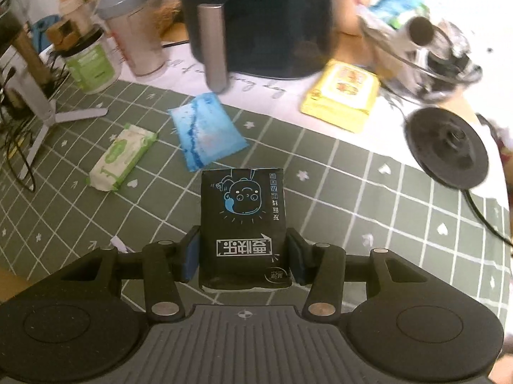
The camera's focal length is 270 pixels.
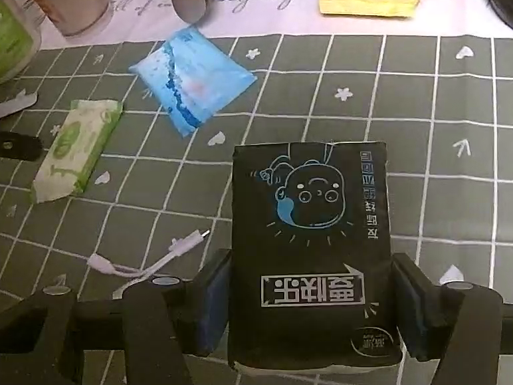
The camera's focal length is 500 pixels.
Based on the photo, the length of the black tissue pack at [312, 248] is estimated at 64 millimetres.
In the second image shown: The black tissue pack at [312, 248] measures 43 millimetres across.
